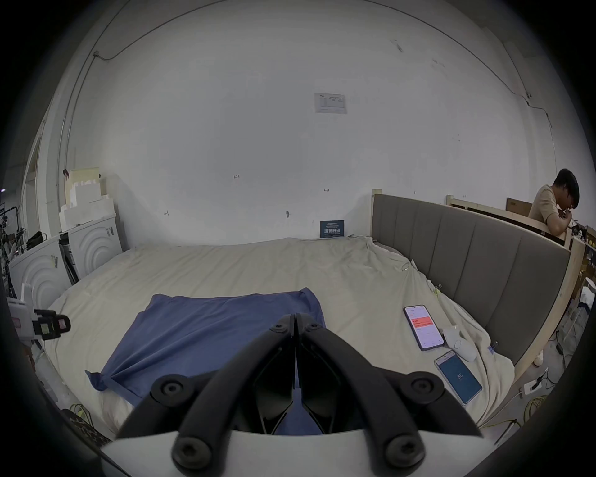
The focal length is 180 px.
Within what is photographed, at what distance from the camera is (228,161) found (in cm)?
107.0

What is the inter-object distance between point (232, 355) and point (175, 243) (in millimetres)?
1227

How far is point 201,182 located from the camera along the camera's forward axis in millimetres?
1097

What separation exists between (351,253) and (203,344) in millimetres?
753

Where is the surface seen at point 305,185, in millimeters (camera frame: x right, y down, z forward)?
(50, -357, 1150)

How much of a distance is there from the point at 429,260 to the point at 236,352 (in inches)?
27.83

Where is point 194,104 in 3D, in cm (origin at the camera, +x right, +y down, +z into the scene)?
(-76.9, -99.7, 90.4)

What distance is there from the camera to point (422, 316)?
39.9 cm

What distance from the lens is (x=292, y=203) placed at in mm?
1180

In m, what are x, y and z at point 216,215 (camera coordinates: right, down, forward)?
(-0.585, -0.168, 1.173)

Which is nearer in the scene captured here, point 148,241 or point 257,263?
point 257,263

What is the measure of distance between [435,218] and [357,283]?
38.4 centimetres

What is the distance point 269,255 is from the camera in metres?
0.946

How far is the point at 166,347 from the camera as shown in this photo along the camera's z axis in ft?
1.043

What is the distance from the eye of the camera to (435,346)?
0.299 meters

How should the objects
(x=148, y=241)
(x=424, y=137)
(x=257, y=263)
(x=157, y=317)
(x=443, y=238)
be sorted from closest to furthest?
(x=157, y=317)
(x=443, y=238)
(x=257, y=263)
(x=424, y=137)
(x=148, y=241)

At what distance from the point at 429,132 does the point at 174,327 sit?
197.5 centimetres

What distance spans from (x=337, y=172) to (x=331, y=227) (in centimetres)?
39.2

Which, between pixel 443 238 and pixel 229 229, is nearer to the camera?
pixel 443 238

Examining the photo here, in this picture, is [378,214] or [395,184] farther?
[395,184]

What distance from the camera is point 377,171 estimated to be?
1.131m

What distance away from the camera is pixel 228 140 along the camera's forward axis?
1.023 metres

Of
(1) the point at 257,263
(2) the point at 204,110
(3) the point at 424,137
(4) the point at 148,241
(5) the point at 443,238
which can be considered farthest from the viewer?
(4) the point at 148,241
